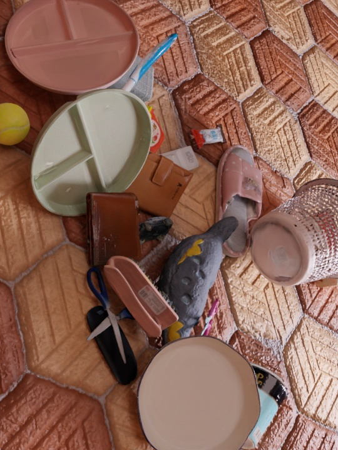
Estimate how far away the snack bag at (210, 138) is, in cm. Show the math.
Endpoints: (191, 140), (223, 132)
True span ≈ 7.1 cm
Span in the image = √((223 − 191)² + (140 − 132)²) = 33 px
Focal length ≈ 570 px
Distance from the camera = focal length × true span / span in the image = 570 × 7.1 / 33 = 122.6 cm
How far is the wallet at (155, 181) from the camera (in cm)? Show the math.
Endpoints: (173, 162), (143, 211)
True span ≈ 10.5 cm
Span in the image = √((173 − 143)² + (211 − 162)²) = 57 px
Distance from the camera = focal length × true span / span in the image = 570 × 10.5 / 57 = 105.0 cm
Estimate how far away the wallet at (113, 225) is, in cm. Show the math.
Endpoints: (103, 192), (103, 265)
True span ≈ 12.4 cm
Span in the image = 265 − 192 = 73 px
Distance from the camera = focal length × true span / span in the image = 570 × 12.4 / 73 = 96.8 cm
